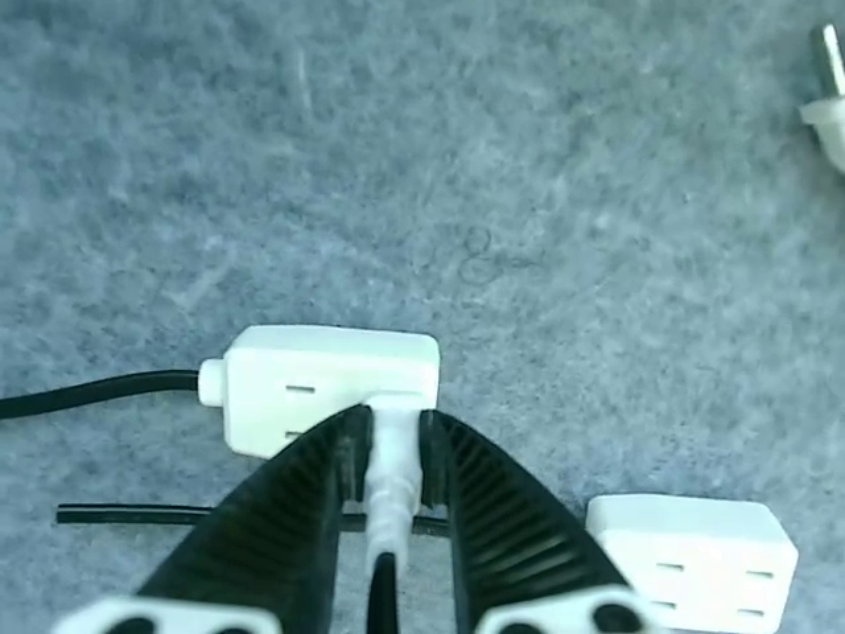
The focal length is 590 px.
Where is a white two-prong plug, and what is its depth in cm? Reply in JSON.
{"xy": [392, 507], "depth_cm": 11.2}
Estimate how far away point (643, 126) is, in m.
0.14
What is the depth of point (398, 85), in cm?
13.2
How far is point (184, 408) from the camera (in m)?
0.15
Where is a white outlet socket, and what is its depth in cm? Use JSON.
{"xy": [329, 378], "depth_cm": 13.9}
